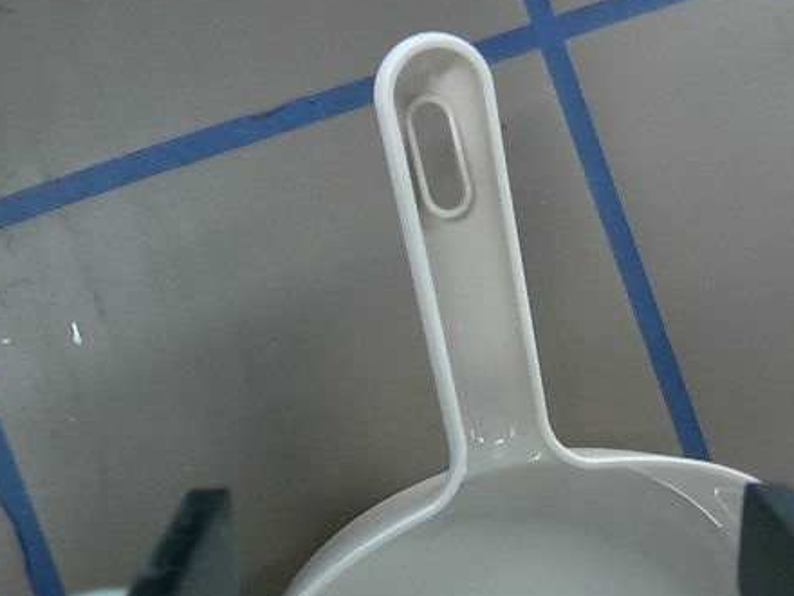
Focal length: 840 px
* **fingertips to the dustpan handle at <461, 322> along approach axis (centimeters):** 15.8
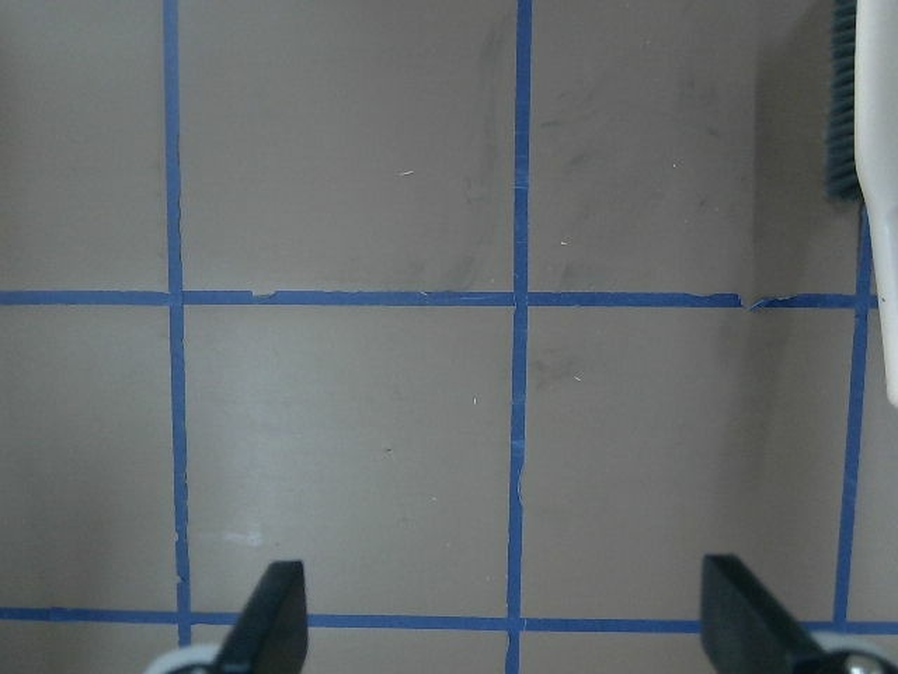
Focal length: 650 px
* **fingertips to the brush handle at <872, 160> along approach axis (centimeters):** 24.9
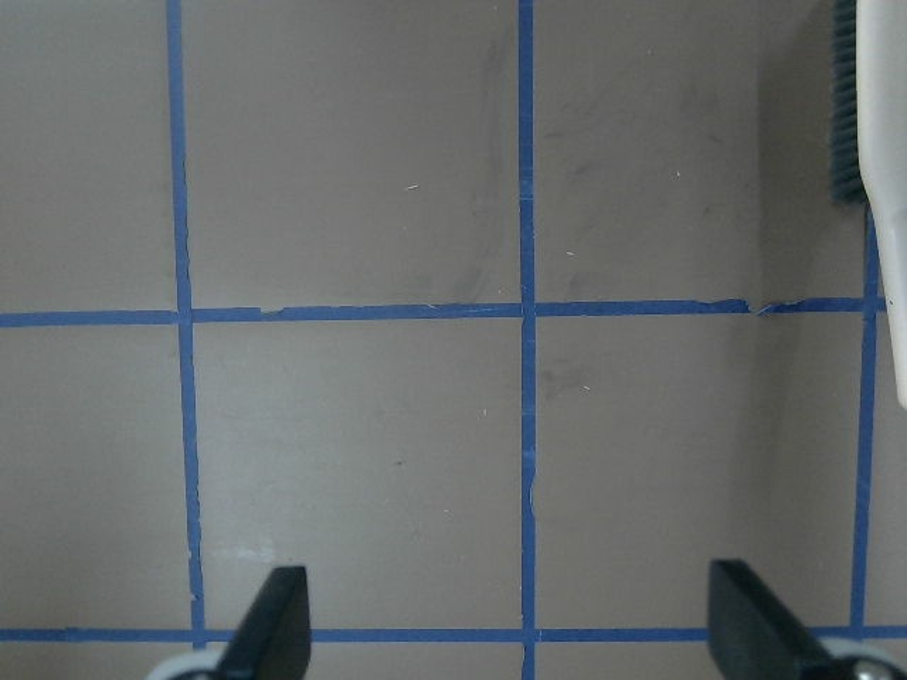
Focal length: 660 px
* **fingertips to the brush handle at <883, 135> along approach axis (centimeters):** 25.2
